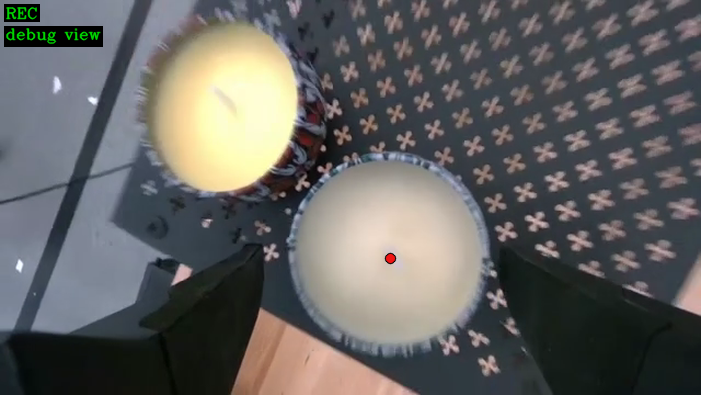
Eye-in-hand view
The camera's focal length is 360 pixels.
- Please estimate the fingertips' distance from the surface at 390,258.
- 0.2 inches
